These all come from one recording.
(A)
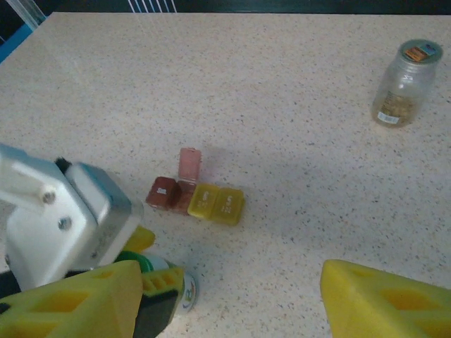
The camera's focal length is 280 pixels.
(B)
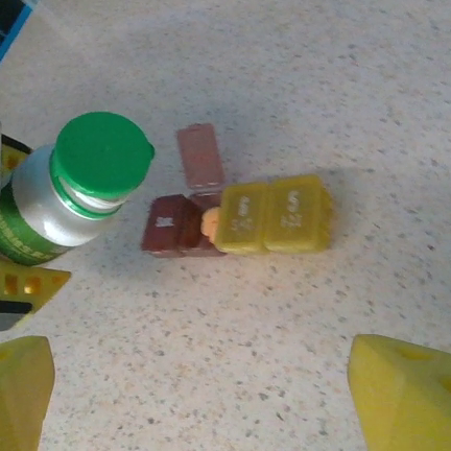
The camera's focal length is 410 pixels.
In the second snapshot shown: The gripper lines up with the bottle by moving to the left.
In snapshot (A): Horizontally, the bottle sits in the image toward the right.
